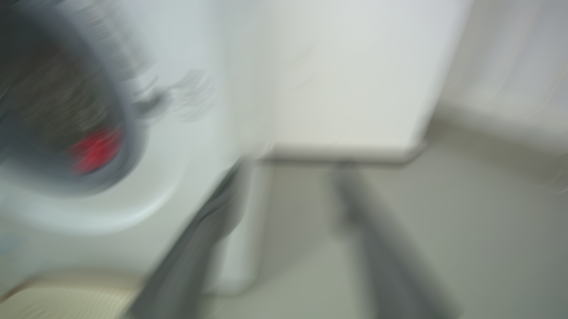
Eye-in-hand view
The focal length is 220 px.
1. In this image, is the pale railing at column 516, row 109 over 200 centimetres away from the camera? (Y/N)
N
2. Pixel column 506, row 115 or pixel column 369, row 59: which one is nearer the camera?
Pixel column 369, row 59
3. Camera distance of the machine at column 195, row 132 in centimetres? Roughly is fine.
29 centimetres
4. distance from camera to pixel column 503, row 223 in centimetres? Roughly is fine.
73 centimetres
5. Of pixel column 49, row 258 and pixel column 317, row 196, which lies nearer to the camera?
Pixel column 49, row 258
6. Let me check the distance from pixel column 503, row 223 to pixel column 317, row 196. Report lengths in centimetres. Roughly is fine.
66 centimetres
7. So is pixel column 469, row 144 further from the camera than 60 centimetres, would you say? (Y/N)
Y
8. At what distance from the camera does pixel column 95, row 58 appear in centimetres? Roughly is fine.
26 centimetres
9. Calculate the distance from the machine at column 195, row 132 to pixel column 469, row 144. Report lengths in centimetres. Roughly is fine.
140 centimetres
